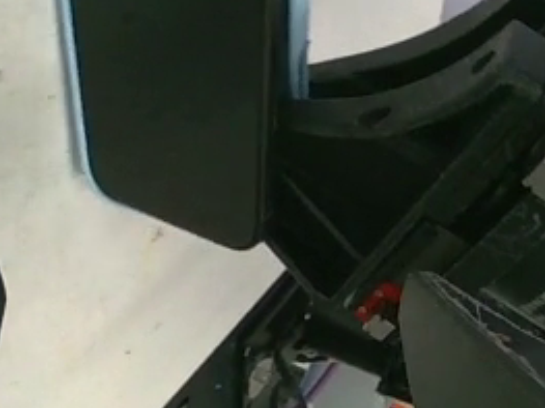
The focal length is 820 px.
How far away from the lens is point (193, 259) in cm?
38.6

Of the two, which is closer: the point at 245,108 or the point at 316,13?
the point at 245,108

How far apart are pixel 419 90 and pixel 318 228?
5.5cm

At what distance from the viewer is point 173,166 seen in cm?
25.1

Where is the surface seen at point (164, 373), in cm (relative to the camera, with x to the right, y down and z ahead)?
(-5.3, 8.2, 39.5)

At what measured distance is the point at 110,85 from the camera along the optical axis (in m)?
0.249

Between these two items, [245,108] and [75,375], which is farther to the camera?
[75,375]

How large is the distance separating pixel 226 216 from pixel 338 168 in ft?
0.136

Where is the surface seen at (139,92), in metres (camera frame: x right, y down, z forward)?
(-0.040, -0.034, 0.244)

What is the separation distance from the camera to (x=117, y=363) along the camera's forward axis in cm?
34.7

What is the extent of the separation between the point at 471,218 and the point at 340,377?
532mm

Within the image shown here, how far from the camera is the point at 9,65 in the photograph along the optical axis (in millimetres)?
233

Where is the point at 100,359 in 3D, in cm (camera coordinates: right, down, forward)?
(-7.1, 6.4, 33.4)

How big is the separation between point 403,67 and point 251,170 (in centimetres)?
5.2

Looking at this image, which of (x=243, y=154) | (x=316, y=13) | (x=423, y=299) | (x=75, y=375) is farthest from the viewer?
(x=316, y=13)

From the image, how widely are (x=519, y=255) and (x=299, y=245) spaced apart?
0.228 ft

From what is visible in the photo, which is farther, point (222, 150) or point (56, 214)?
point (56, 214)

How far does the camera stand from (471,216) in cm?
20.7

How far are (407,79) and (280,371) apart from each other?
0.316 metres

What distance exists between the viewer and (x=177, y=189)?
255 millimetres

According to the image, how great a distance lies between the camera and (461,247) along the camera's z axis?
0.693 ft

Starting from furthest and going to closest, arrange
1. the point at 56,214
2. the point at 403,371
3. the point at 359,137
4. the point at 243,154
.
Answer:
the point at 403,371, the point at 56,214, the point at 243,154, the point at 359,137

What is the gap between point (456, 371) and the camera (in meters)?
0.117
